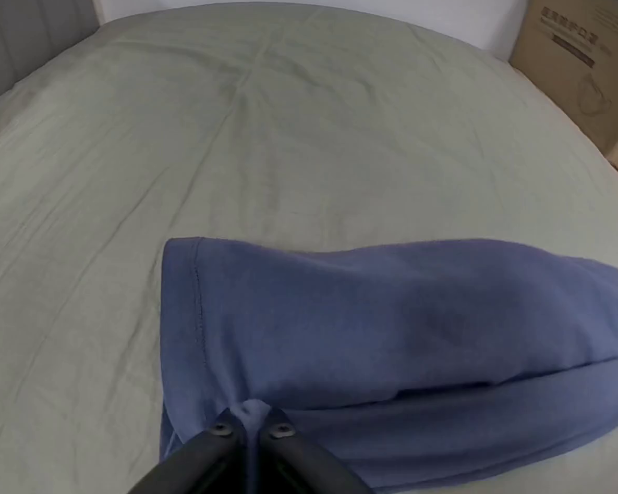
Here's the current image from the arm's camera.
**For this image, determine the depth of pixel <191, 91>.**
10.6 in

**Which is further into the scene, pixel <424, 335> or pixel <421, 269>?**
Pixel <421, 269>

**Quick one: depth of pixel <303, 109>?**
10.4 in

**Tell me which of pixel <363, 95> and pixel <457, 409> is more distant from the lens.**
Pixel <363, 95>

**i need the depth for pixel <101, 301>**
5.0 in

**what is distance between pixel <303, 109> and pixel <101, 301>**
9.2 in

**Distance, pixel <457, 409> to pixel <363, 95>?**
12.0 in

